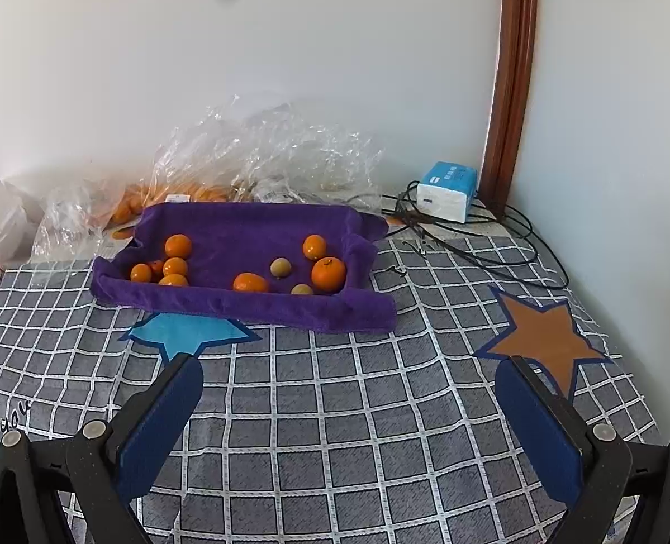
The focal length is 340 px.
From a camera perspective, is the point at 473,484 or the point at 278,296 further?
the point at 278,296

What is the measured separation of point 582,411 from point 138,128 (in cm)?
82.7

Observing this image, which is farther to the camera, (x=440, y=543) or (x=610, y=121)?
(x=610, y=121)

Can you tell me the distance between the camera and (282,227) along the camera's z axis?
1.717 feet

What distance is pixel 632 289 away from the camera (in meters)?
0.349

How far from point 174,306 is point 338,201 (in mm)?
321

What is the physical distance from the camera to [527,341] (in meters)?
0.347

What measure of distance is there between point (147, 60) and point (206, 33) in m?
0.126

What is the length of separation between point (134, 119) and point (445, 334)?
659mm

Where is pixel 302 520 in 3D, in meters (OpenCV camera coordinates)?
(-0.027, 0.193, 0.215)

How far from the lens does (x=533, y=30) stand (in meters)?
0.448

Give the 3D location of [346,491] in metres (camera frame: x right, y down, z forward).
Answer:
(0.008, 0.176, 0.235)

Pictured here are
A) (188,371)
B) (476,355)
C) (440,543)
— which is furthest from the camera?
(476,355)

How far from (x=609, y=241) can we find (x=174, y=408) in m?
0.552

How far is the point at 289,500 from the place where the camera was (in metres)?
0.228

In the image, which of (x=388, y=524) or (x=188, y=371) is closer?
(x=188, y=371)

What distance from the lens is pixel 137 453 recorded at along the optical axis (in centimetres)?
6.5

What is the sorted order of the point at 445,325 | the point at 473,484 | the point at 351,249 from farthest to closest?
the point at 351,249
the point at 445,325
the point at 473,484

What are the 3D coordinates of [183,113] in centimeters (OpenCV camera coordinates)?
(-29.2, -29.7, 55.8)

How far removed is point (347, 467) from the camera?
25.1cm

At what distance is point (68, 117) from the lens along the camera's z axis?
509 mm

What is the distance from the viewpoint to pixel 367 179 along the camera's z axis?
0.592 metres

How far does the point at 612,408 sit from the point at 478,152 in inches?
22.64
